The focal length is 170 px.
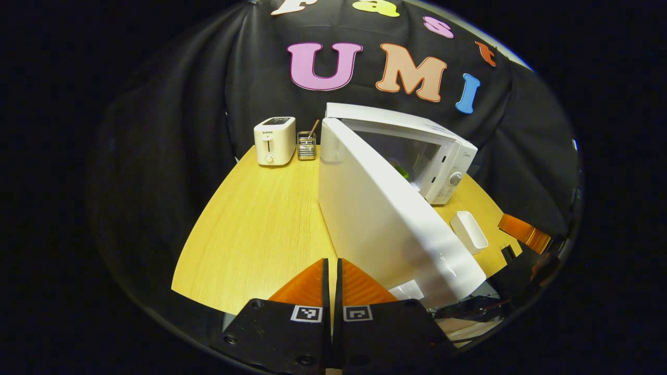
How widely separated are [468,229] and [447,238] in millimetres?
413

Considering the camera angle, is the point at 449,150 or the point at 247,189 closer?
the point at 449,150

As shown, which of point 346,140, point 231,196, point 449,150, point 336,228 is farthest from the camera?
point 231,196

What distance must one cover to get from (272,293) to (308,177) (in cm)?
39.7

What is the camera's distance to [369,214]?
0.529 ft

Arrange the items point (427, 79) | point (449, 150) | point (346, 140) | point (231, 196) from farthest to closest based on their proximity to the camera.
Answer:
point (427, 79)
point (231, 196)
point (449, 150)
point (346, 140)

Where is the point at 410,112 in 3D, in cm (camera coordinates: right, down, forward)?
(35.8, -41.3, 63.6)

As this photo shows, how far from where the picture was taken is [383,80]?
21.01 inches

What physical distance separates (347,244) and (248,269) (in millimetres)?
204

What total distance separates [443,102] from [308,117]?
0.67m

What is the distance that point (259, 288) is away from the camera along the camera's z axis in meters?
0.23

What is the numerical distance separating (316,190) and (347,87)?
518 millimetres

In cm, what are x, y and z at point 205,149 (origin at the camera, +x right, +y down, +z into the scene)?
(-54.5, -19.9, 53.2)

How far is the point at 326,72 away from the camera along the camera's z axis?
1.732ft

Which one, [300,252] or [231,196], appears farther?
[231,196]

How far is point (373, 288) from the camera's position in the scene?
90 millimetres

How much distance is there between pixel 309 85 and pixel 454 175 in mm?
670

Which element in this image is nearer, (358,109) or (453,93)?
(358,109)

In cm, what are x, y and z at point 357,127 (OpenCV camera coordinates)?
(4.8, -14.5, 31.2)

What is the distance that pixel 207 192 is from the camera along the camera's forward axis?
594 mm

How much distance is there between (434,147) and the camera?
0.37 meters

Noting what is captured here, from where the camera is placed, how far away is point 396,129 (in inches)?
12.26

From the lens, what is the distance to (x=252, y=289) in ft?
0.74
